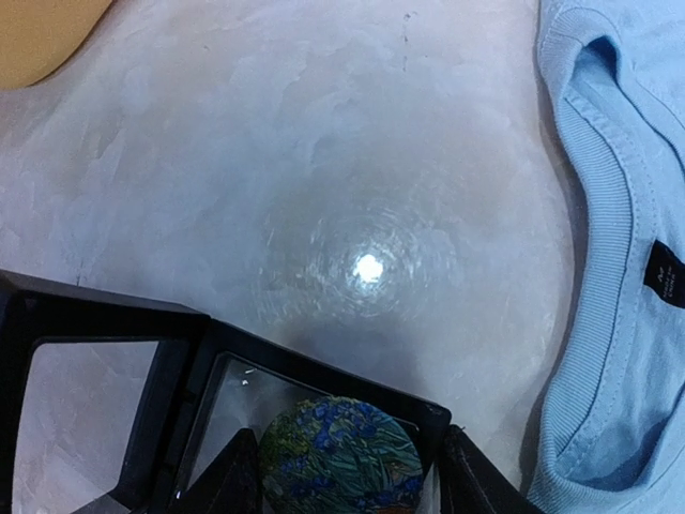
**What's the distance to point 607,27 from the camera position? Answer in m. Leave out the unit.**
0.092

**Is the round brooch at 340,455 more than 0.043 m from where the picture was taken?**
yep

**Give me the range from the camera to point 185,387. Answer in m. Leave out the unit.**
0.096

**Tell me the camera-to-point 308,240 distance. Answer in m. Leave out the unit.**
0.108

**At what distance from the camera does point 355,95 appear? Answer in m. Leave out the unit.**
0.116

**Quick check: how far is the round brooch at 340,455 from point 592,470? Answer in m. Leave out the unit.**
0.084

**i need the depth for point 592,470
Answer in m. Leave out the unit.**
0.089

